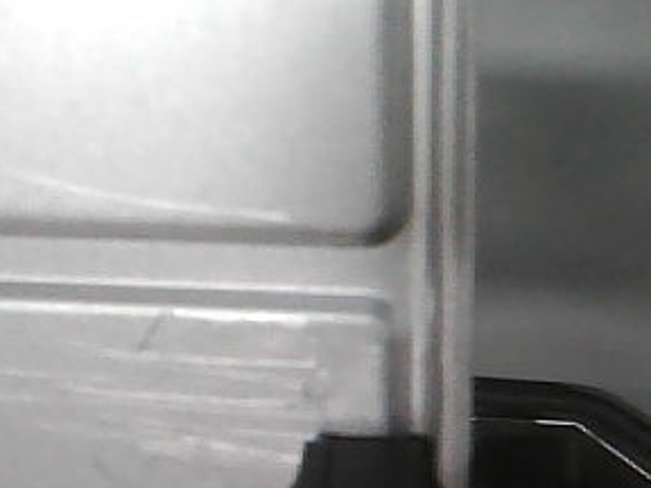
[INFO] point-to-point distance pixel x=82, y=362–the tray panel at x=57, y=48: 4 centimeters
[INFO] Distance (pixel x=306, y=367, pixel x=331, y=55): 3 centimeters
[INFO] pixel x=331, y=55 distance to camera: 12 centimeters
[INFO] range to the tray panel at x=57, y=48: 12 centimeters
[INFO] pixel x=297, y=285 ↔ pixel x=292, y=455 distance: 2 centimeters
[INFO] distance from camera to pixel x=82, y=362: 13 centimeters
